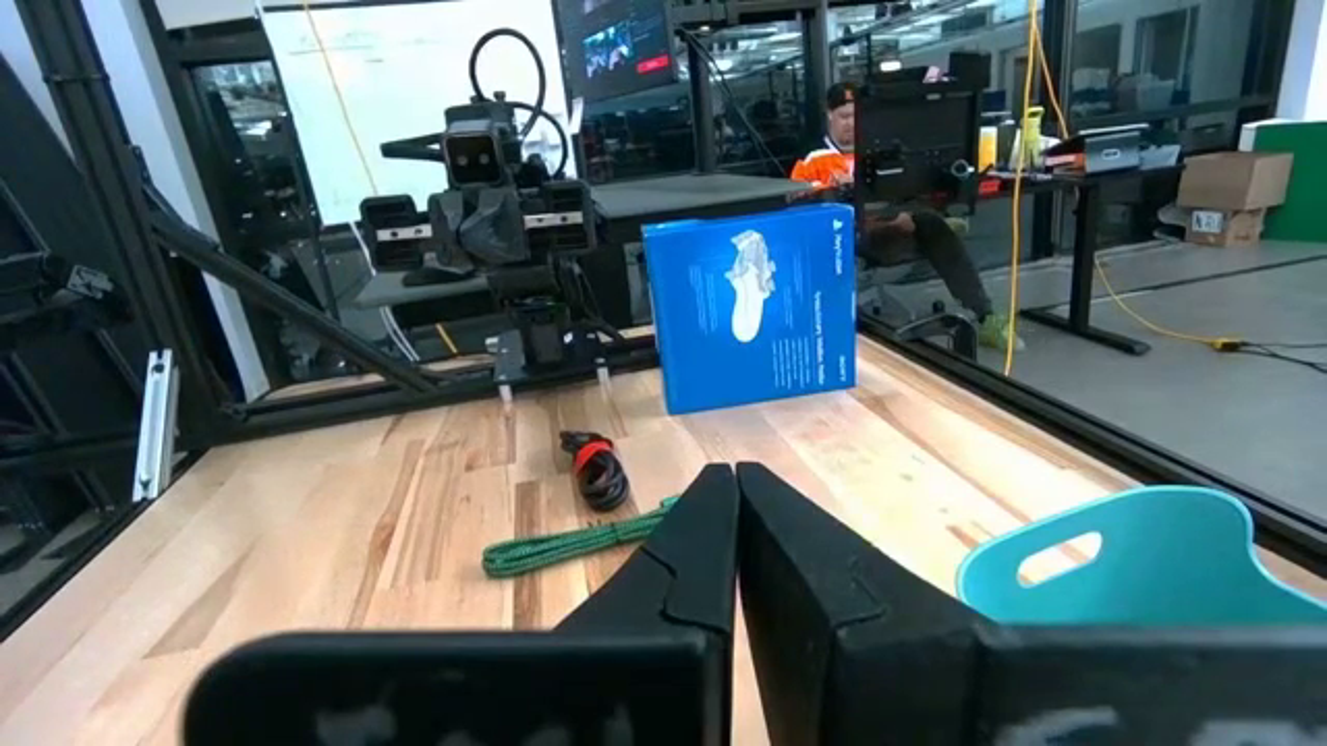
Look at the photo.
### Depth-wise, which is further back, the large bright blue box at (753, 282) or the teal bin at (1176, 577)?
large bright blue box

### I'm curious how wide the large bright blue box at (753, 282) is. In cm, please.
18.4

